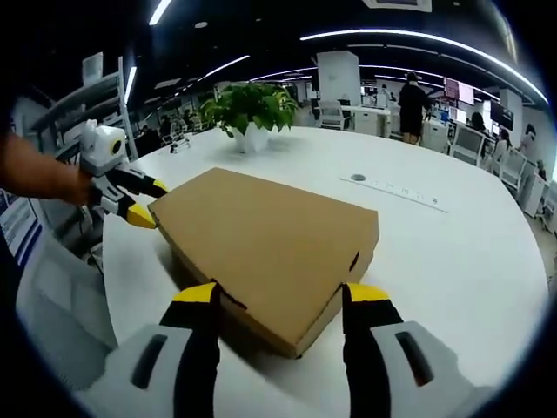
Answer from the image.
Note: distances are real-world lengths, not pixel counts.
[INFO] Euclidean distance the point at column 230, row 185 to the point at column 252, row 334: 19 cm
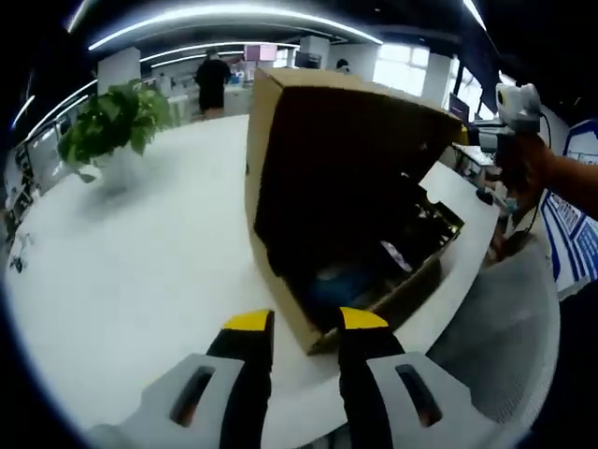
[INFO] Euclidean distance the point at column 330, row 58 to the point at column 320, row 356: 696 cm
